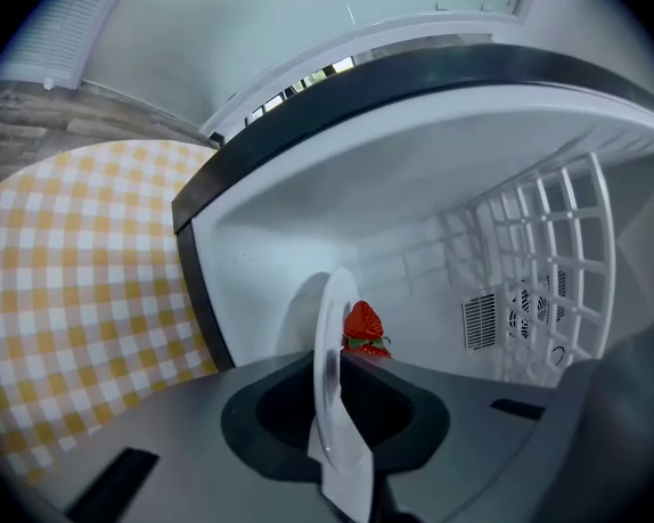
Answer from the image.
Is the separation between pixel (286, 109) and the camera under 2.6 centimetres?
no
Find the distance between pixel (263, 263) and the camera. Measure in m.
0.088 metres
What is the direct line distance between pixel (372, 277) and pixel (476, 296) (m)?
0.157 metres
